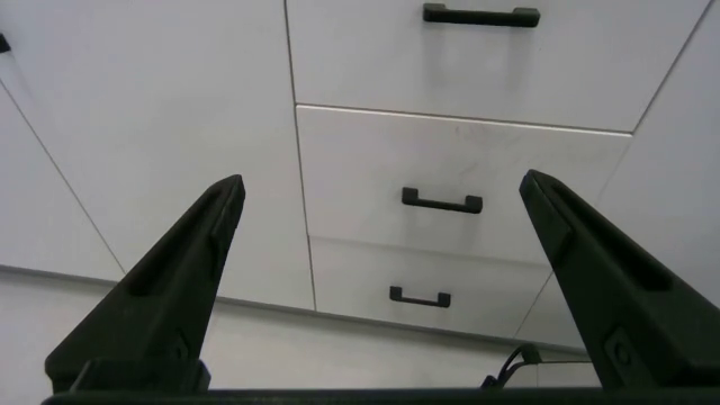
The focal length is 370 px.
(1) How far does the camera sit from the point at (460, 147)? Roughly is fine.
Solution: approx. 0.44m
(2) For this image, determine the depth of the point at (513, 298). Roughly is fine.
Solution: approx. 0.60m
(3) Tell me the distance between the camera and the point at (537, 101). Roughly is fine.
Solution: approx. 0.39m
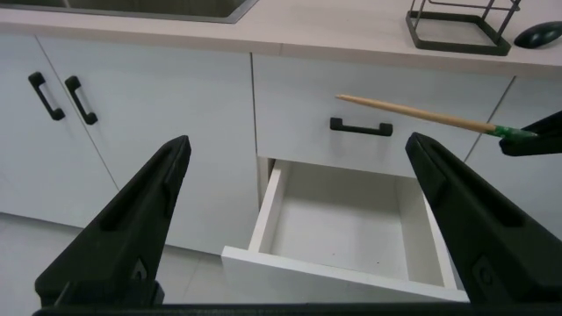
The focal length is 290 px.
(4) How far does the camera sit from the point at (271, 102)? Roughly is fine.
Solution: approx. 0.49m
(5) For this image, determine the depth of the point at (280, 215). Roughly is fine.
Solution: approx. 0.69m
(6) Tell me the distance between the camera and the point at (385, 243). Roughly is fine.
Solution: approx. 0.64m
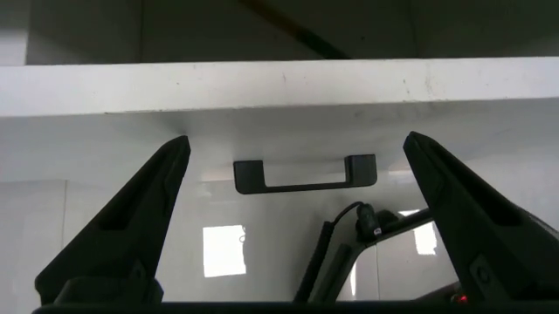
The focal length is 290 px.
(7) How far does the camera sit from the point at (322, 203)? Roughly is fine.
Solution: approx. 0.63m
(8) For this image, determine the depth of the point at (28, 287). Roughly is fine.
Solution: approx. 0.56m
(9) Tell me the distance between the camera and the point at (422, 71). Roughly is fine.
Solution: approx. 0.10m
